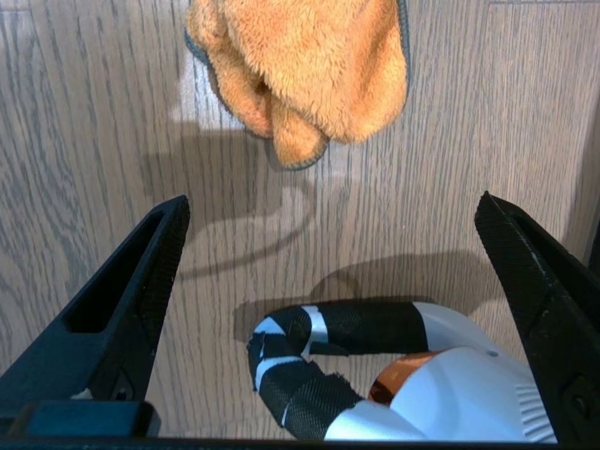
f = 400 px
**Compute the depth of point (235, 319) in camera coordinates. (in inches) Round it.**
It's about 11 in away.

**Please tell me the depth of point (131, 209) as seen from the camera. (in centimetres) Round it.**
That's 25 cm.

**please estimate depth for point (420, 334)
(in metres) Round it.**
0.27 m, roughly.

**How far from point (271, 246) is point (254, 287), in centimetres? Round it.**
It comes to 3 cm.

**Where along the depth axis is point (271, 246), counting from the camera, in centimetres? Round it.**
Estimated at 28 cm.

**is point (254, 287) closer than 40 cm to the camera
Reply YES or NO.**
YES.

